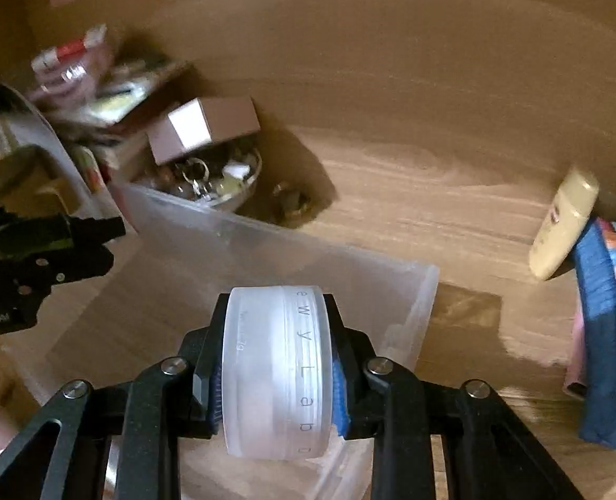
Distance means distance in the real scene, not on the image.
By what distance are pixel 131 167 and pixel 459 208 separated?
0.296 m

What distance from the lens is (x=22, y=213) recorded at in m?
0.208

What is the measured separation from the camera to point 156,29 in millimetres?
237

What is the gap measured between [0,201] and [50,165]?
2.51 inches

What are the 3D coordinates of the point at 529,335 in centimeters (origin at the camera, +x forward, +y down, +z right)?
(20.6, 6.9, 17.4)

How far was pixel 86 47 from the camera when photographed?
0.204 meters

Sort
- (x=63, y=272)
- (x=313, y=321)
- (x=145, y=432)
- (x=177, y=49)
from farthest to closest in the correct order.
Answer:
(x=177, y=49) → (x=63, y=272) → (x=313, y=321) → (x=145, y=432)

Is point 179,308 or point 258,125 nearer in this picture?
point 179,308

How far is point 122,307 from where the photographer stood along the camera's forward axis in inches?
9.45

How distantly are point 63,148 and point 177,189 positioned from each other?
0.387 feet

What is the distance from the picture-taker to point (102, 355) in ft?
0.683

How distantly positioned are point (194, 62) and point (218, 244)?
0.176 meters

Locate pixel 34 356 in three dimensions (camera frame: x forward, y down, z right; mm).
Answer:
(199, 100, -232)

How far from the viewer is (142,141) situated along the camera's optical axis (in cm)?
24.9

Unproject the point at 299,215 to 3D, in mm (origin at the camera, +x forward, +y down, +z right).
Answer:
(305, -32, -8)

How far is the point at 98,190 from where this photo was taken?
0.823 feet

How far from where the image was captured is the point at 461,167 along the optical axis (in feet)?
0.816

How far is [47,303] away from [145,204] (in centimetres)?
14.7

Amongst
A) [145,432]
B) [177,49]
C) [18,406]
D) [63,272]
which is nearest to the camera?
[145,432]

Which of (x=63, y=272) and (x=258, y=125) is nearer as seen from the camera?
(x=63, y=272)

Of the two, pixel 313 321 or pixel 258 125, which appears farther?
pixel 258 125

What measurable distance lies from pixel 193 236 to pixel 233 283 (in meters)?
0.050

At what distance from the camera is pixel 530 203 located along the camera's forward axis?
24.2 cm
